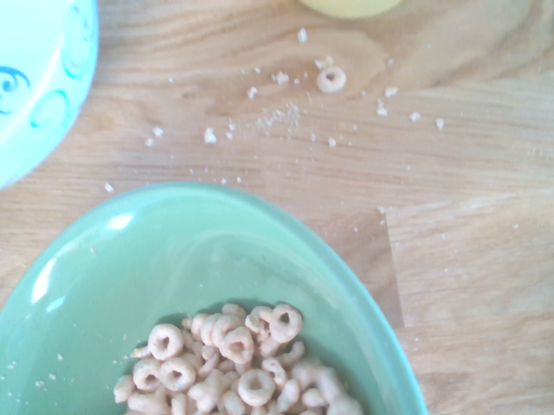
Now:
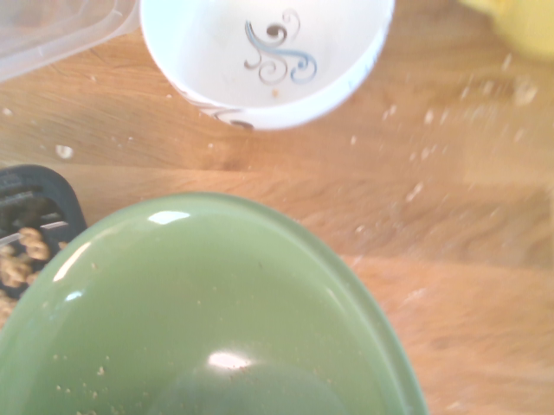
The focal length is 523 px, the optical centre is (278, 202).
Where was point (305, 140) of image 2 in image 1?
[38, 199]
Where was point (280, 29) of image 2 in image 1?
out of view
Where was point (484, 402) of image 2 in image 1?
out of view
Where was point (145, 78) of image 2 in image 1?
out of view
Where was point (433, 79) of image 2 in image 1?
[208, 80]
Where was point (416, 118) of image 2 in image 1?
[194, 140]
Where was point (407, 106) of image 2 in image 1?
[178, 125]
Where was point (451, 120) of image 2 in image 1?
[241, 135]
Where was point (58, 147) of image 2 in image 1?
out of view
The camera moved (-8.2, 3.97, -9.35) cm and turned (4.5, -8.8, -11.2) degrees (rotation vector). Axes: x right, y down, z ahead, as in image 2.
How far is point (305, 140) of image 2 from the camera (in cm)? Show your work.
Same point in image 1: (38, 199)
Lens distortion: small
Corrected for the turn = (38, 199) rotated by (-4.5, 8.8, 11.2) degrees = (130, 203)
Shift in x = 130 − 305 = -175 px
Pixels from centre = 130 − 278 = -148 px
Depth = (focal length × move right − pixels from centre × move ahead) / shift = (523 × (-8.2) − (-148) × (-9.35)) / (-175) = (-4288.6 − 1383.8) / (-175) = -5672.4 / (-175) = 32.4 cm
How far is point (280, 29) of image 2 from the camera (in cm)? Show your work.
Same point in image 1: out of view, so can't triangulate
Depth by eye ≈ 33.5 cm
